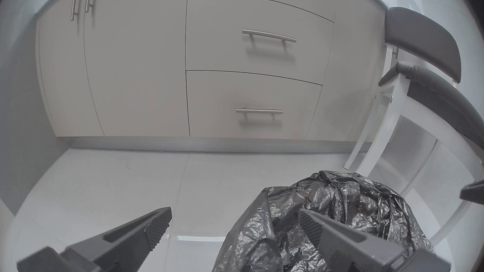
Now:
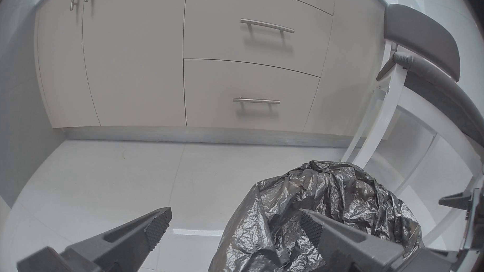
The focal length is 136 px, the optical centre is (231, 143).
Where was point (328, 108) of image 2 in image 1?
[331, 115]
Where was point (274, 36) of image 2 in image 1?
[276, 46]
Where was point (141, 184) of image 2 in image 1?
[146, 195]
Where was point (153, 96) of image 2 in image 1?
[156, 107]
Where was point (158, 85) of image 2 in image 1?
[161, 96]
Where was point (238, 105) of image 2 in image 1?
[241, 115]
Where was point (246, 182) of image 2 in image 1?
[250, 191]
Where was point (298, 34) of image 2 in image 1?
[300, 42]
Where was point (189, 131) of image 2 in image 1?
[193, 141]
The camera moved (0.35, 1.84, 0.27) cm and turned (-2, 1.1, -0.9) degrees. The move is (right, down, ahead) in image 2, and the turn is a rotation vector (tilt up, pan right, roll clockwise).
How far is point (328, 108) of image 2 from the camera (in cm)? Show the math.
Match in image 1: (331, 115)
Lens distortion: too large to triangulate
Estimated depth: about 46.6 cm
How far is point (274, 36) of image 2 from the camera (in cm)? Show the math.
Match in image 1: (276, 46)
Lens distortion: too large to triangulate
Estimated depth: about 31.8 cm
